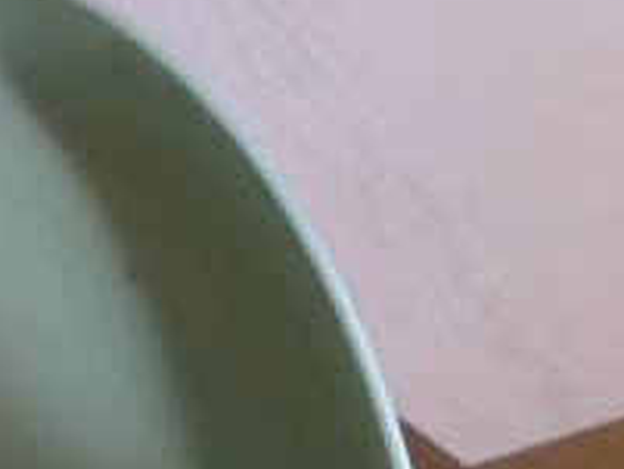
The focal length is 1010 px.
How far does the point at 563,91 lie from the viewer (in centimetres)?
53.4

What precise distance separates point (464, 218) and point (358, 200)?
2.68 inches

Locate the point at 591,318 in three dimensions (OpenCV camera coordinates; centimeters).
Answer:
(20.2, 6.0, 70.6)

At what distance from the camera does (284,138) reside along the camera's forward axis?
0.551m

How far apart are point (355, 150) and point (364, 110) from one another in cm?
3.0

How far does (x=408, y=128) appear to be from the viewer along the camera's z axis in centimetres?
54.9

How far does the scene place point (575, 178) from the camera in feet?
1.926

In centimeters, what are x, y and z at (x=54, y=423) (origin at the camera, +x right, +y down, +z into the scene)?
(-3.3, 2.5, 13.5)

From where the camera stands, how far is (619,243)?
638mm

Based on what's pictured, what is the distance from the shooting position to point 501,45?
508 millimetres

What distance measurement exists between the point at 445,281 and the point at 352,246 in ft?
0.242

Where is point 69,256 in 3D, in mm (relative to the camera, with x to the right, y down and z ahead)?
(-30, 3, 133)

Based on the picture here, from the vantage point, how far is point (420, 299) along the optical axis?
67.6 centimetres

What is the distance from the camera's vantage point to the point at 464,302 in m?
0.679

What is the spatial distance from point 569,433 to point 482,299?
23.0cm

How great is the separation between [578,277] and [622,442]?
0.776ft

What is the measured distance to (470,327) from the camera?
2.308 ft
